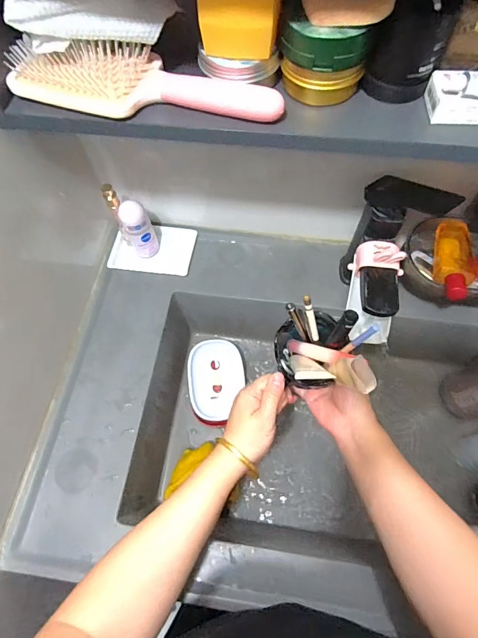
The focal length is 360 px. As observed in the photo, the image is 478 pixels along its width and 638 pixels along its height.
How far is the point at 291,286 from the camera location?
0.55 metres

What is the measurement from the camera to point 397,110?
11.90 inches

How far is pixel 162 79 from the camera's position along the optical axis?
0.982 ft

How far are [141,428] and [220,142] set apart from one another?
1.181 ft

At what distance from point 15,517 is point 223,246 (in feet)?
1.49

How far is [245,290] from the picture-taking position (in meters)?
0.55

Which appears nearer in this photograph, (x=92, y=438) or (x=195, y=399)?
(x=92, y=438)

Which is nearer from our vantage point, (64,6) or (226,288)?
(64,6)

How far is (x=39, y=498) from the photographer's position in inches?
16.92

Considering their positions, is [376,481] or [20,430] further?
[20,430]

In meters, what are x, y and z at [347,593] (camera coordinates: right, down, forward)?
(0.116, 0.296, 0.391)

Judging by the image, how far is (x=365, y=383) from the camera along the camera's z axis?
305 mm

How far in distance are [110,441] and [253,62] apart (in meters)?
0.44

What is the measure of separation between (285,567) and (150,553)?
0.18 metres

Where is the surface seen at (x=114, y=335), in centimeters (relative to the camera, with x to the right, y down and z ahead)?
(-18.2, 2.3, 52.4)

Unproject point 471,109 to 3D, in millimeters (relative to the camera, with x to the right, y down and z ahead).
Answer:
(178, -161, 274)

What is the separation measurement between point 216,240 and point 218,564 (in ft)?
1.46

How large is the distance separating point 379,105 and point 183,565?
1.427 feet

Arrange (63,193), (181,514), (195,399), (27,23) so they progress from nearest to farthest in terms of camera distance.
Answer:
(27,23)
(181,514)
(63,193)
(195,399)

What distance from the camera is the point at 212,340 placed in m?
0.60

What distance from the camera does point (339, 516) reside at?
52.4 centimetres

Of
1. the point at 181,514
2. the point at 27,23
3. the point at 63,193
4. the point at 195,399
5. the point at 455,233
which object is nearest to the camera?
the point at 27,23

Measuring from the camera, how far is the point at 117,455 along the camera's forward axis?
1.492ft
